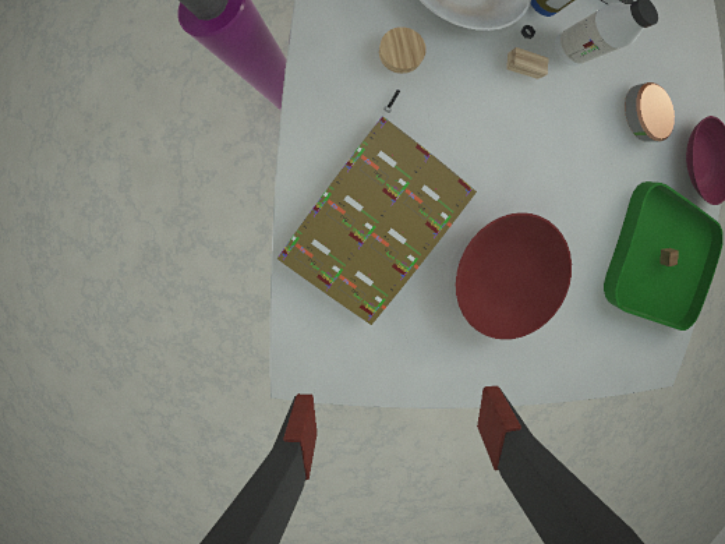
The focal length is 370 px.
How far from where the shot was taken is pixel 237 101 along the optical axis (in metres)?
0.947

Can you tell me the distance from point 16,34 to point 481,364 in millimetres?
1949

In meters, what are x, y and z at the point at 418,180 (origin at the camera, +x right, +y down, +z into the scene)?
(0.063, -0.101, 0.396)

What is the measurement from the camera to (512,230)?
1.385ft

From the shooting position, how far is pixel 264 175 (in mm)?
1009

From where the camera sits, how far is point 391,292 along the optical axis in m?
0.429

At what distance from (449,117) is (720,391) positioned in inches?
95.17

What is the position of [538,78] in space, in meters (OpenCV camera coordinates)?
(0.224, -0.238, 0.380)

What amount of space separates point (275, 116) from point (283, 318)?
73.0cm

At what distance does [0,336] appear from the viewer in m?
1.136

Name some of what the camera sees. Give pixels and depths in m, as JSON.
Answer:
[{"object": "bottle", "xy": [605, 31], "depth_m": 0.271}, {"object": "cylinder", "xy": [402, 50], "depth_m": 0.354}, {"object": "bolt", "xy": [392, 101], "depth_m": 0.384}, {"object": "block", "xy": [527, 63], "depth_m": 0.355}, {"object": "nut", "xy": [531, 31], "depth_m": 0.360}, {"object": "bowl", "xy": [513, 276], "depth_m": 0.446}]

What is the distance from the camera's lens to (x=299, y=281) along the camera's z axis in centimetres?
44.2

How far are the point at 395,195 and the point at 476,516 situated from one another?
170.3 centimetres

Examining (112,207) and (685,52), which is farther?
(112,207)

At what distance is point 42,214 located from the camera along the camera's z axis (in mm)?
1002

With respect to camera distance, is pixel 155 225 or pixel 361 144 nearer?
pixel 361 144

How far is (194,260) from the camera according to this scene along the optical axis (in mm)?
1069

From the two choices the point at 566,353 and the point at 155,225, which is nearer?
the point at 566,353
